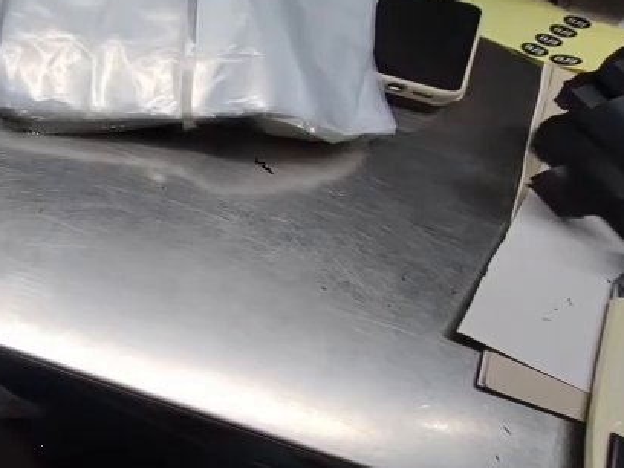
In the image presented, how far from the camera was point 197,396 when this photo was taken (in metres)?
0.19

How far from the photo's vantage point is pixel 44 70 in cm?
26.3

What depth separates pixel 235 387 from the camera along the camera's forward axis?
0.20 meters

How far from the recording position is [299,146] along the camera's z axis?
0.34m

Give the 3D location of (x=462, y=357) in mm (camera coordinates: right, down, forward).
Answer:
(66, 74, 260)

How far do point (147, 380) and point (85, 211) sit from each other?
11.9 cm

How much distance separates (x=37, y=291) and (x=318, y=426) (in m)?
0.14

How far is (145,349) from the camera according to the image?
0.637 ft

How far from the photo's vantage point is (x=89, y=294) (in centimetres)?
20.2

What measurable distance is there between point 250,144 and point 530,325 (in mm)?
187

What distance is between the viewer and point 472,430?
23.2 cm

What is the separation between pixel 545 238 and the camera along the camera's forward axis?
1.117 ft

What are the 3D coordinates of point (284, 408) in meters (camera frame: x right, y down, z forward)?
(-0.004, 0.091, 0.202)

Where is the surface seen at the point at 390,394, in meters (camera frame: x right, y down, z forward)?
(0.036, 0.089, 0.229)

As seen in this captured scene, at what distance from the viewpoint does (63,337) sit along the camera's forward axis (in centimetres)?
18.1
